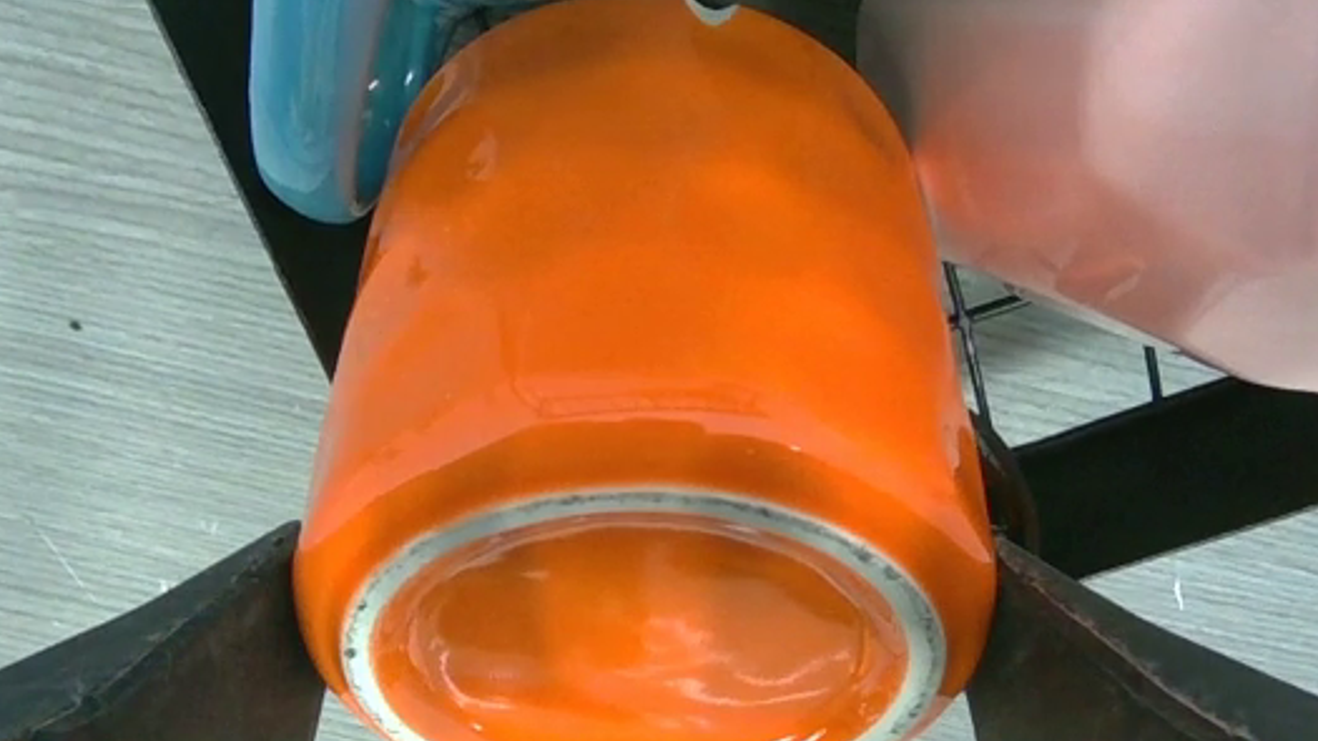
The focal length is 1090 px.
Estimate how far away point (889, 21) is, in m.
0.167
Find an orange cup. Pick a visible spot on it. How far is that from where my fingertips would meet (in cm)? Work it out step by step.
Where the fingertips would meet: at (645, 557), depth ~ 14.9 cm
Orange cup: at (646, 568), depth ~ 11.6 cm
Forward = object depth - fingertip depth = 11.6 - 14.9 = -3.3 cm
Right of the fingertips ~ 0.1 cm
Down from the fingertips ~ -0.3 cm
Distance = sqrt(forward**2 + right**2 + down**2) = sqrt((-3.3)**2 + 0.1**2 + (-0.3)**2) = 3.3 cm
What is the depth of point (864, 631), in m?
0.118
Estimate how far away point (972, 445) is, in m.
0.126
